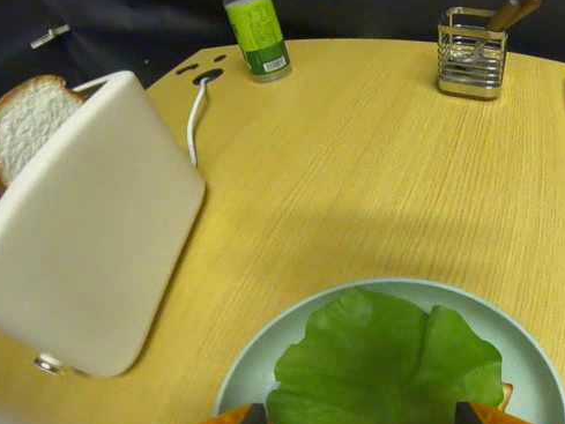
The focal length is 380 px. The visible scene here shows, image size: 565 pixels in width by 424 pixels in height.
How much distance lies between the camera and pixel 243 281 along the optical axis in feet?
0.995

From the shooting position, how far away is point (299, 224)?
1.067 ft

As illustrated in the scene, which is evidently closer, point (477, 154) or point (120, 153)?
point (120, 153)

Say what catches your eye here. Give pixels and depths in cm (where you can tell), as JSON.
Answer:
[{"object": "bread slice", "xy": [22, 126]}, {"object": "round green plate", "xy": [540, 385], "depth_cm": 15.6}]

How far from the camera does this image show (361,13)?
562 millimetres

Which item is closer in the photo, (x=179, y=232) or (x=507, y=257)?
(x=507, y=257)

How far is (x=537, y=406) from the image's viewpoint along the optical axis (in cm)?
15.1

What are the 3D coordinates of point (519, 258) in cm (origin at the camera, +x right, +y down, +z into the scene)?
(17.4, 3.6, 23.9)

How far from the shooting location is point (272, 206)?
35.1 cm

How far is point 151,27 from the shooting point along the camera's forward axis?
74.6cm

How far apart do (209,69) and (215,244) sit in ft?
1.528

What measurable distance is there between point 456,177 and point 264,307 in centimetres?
20.9

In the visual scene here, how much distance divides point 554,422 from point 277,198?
30.3cm

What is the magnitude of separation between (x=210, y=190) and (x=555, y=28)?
0.566 m

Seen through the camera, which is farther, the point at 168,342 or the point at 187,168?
the point at 187,168

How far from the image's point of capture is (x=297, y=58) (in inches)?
22.61

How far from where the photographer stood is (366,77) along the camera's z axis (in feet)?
1.548

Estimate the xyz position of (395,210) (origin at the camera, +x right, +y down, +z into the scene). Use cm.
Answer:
(9.3, -0.2, 30.4)
